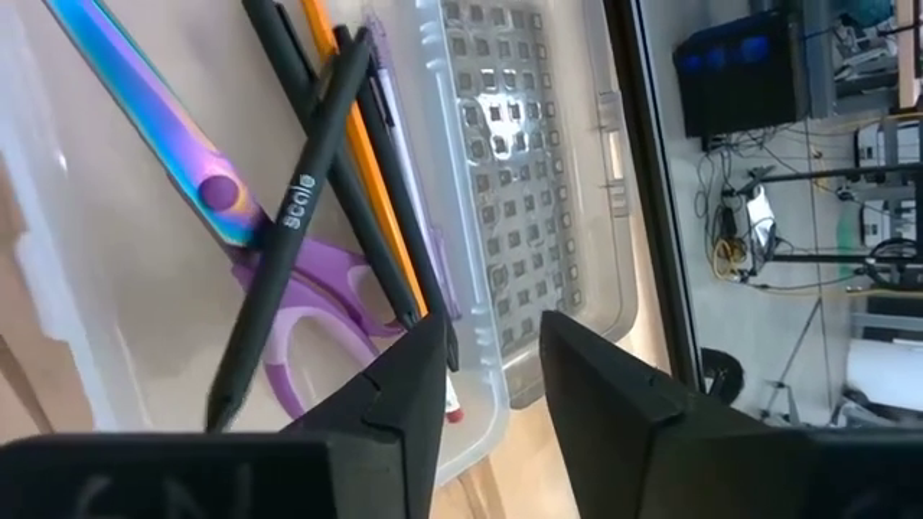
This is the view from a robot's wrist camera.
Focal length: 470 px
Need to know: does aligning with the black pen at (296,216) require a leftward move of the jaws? Yes
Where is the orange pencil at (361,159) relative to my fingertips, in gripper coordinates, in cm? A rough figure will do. 5 to the left / 3 up / 8 forward
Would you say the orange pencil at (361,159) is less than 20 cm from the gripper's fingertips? Yes
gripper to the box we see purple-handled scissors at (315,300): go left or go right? left
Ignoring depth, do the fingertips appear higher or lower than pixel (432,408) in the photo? Higher
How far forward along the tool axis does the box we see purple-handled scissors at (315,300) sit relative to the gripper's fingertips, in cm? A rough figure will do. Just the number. 5
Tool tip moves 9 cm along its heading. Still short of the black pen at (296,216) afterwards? No
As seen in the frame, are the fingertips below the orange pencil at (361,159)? Yes
